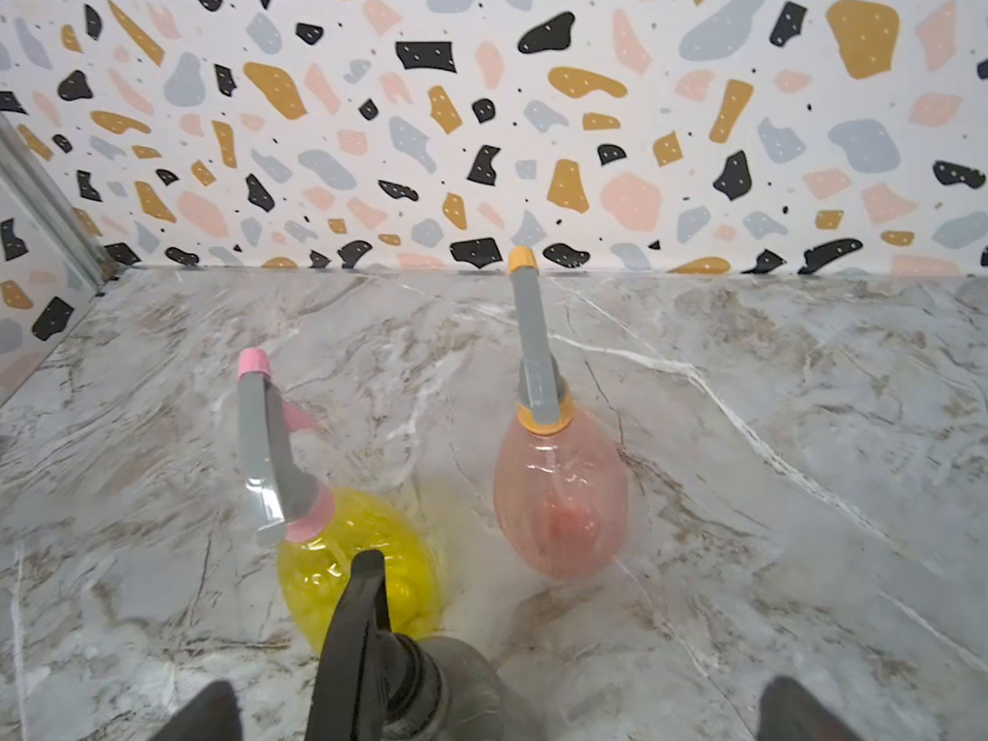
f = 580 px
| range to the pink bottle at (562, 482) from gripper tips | 24.1 cm |
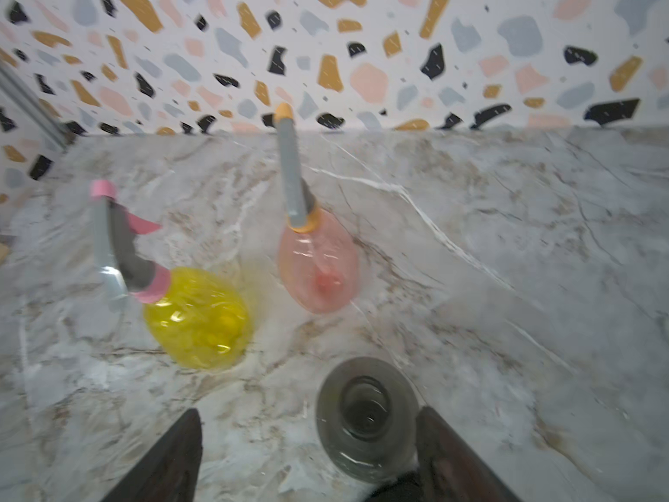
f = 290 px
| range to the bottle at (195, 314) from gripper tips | 19.8 cm |
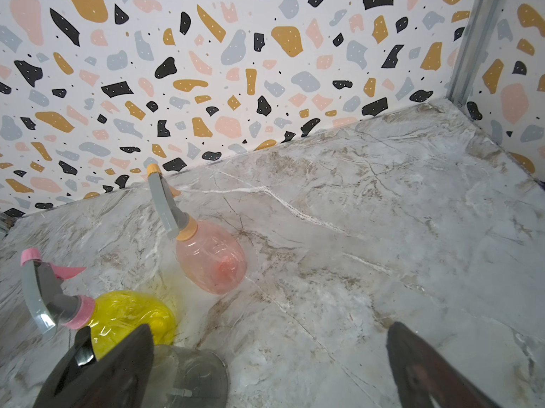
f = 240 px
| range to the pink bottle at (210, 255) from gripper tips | 23.8 cm |
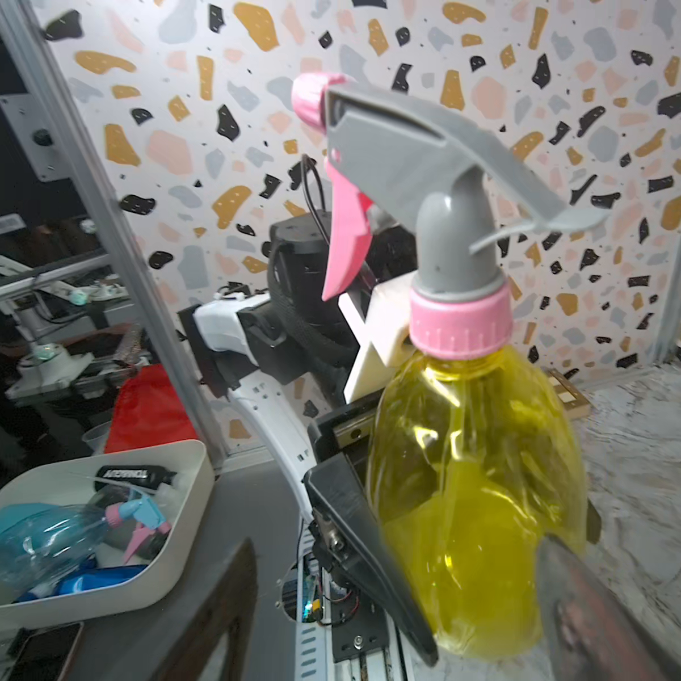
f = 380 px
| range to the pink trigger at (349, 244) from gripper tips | 9.4 cm |
